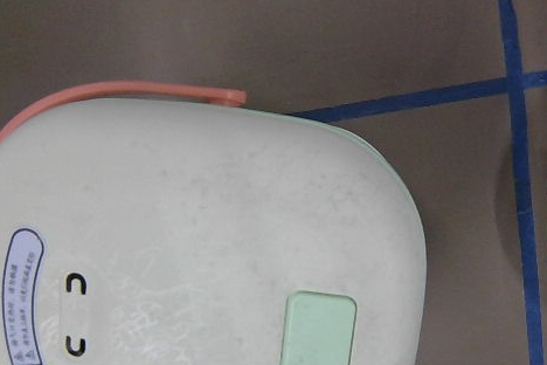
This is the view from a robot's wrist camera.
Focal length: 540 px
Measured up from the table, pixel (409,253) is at 172 mm.
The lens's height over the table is 371 mm.
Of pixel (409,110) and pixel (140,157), pixel (409,110) is lower.
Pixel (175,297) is 186 mm above the table.
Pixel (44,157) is 181 mm above the table.
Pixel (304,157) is 177 mm above the table.
